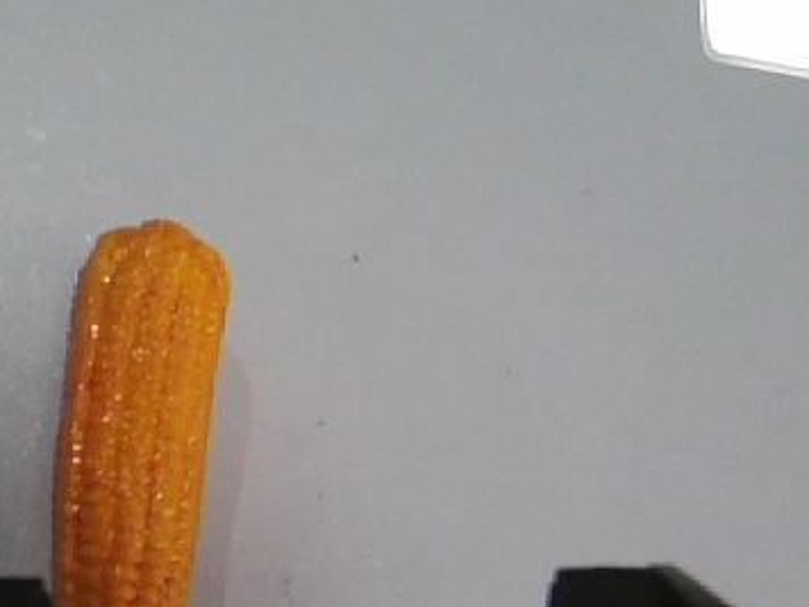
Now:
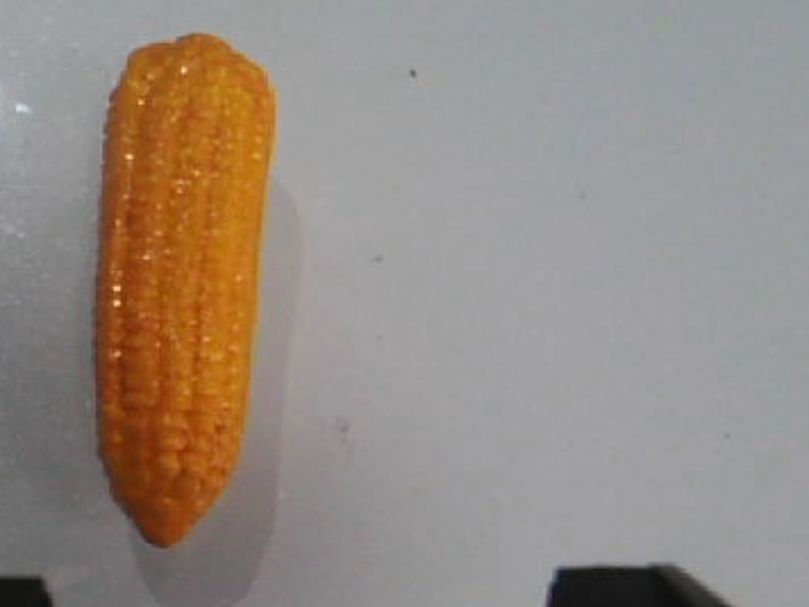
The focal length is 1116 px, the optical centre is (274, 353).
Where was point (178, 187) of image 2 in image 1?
[138, 356]
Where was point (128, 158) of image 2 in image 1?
[93, 328]
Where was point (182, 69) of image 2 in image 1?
[146, 251]
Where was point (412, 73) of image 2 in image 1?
[352, 256]
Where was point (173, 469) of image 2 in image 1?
out of view
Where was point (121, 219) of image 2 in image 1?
[84, 383]
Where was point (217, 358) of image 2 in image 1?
[168, 513]
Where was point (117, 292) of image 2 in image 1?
[76, 450]
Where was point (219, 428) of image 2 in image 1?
[167, 580]
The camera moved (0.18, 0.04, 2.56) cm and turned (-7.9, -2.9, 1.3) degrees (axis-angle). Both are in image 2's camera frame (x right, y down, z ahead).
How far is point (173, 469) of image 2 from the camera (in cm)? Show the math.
Same point in image 1: out of view, so can't triangulate
Depth ≈ 27.4 cm
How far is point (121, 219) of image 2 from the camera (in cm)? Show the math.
Same point in image 1: (84, 383)
Lens distortion: small
Without the rotation = (84, 383) rotated by (7.9, 2.9, -1.3) degrees = (140, 233)
Shift in x = 140 - 121 = 19 px
Pixels from centre = 140 - 274 = -134 px
Depth = (focal length * move right - pixels from centre * move ahead) / shift = (1116 * 0.18 - (-134) * 2.56) / 19 = (200.88 - (-343.04)) / 19 = 543.92 / 19 = 28.6 cm
